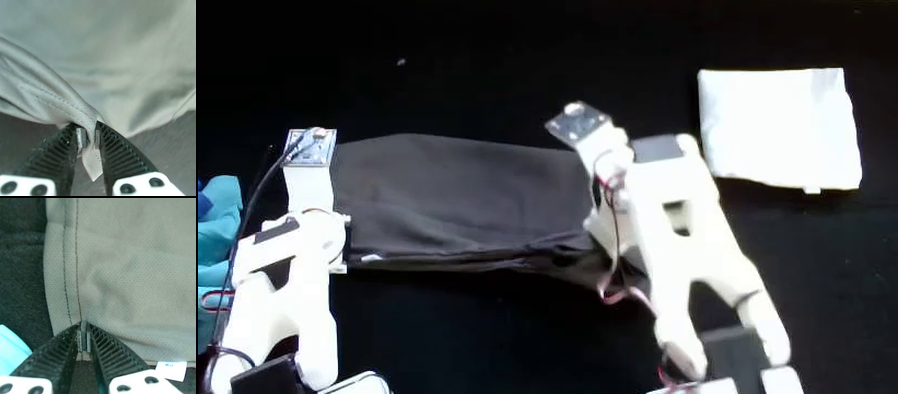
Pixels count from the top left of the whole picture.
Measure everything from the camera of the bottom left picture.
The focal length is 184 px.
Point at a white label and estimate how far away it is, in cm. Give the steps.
Position in the image: (170, 370)
Edge pixels: (156, 366), (185, 372)
Span in pixels = sqrt((185 - 156)^2 + (372 - 366)^2) = 30 px
True span ≈ 2.4 cm
Distance = focal length * true span / span in pixels = 184 * 2.4 / 30 = 14.7 cm
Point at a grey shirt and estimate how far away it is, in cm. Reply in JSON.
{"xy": [145, 271], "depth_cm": 14.3}
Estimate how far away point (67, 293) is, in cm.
14.1
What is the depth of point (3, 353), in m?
0.13
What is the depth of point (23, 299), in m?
0.14
